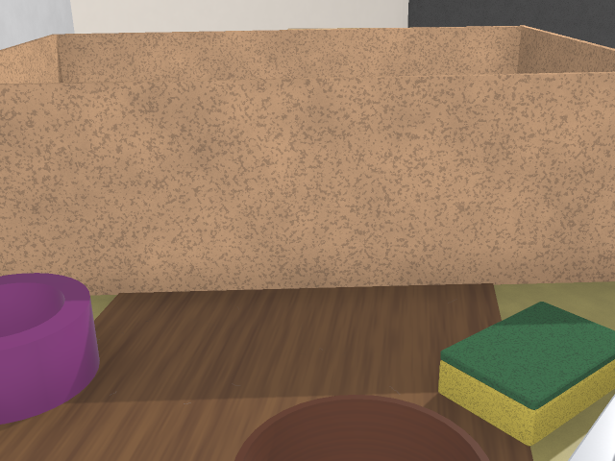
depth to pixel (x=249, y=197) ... 53 centimetres
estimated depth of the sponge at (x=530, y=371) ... 39 centimetres
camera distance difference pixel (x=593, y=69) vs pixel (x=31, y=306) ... 20 centimetres
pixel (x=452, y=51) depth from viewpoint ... 88 centimetres
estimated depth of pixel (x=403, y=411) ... 27 centimetres
